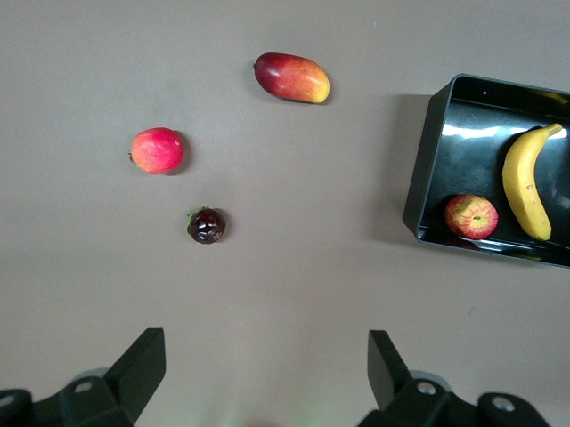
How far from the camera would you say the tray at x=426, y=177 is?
That's 20.2 inches.
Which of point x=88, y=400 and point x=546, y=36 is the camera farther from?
Point x=546, y=36 is further away.
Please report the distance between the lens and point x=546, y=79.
It's roughly 22.0 inches from the lens.
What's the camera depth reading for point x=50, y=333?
26.1 inches from the camera.
